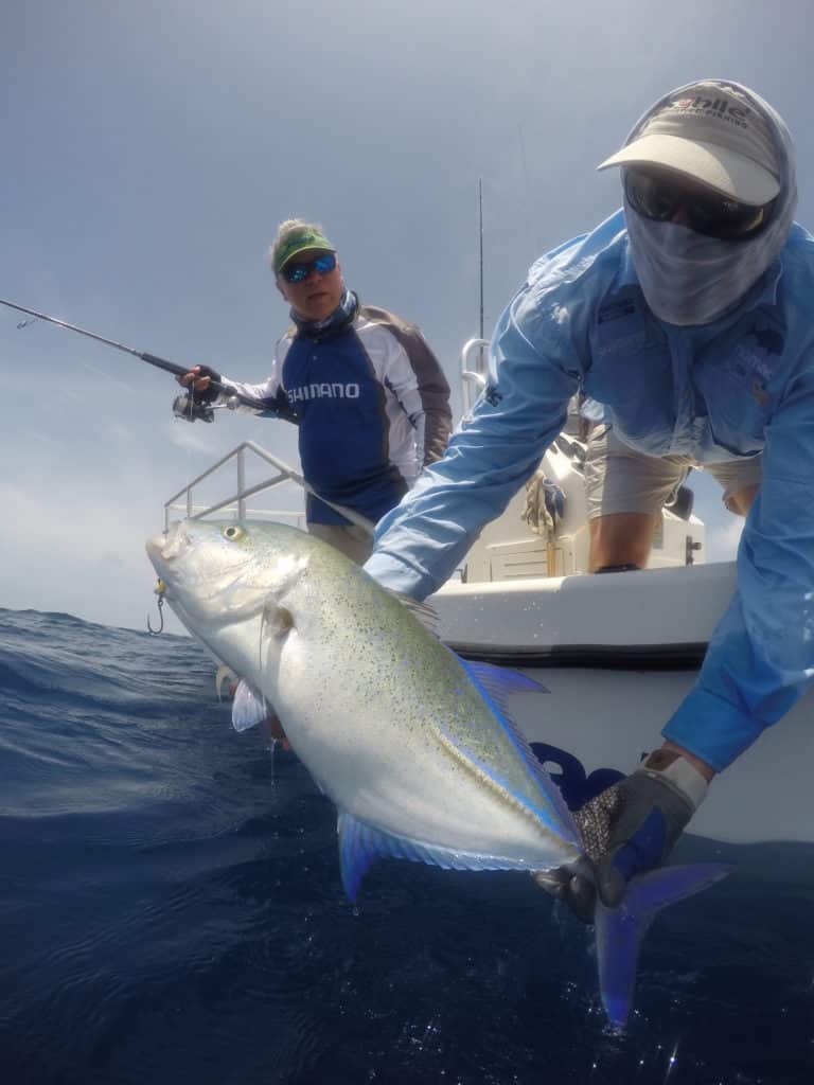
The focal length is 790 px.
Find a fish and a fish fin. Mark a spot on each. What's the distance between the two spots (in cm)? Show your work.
Fish: at (394, 724), depth ≈ 70.9 cm
Fish fin: at (400, 848), depth ≈ 72.7 cm
Difference across the image ≈ 11.8 cm
Depth difference = 72.7 - 70.9 = 1.8 cm
Total distance = sqrt(difference across the image^2 + depth difference^2) = sqrt(11.8^2 + 1.8^2) = 11.9 cm
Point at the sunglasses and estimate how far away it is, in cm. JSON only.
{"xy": [693, 206], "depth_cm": 84.7}
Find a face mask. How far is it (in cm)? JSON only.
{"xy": [692, 269], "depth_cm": 88.5}
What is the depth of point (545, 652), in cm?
126.0
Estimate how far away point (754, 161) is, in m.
0.823
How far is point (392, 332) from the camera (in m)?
1.854
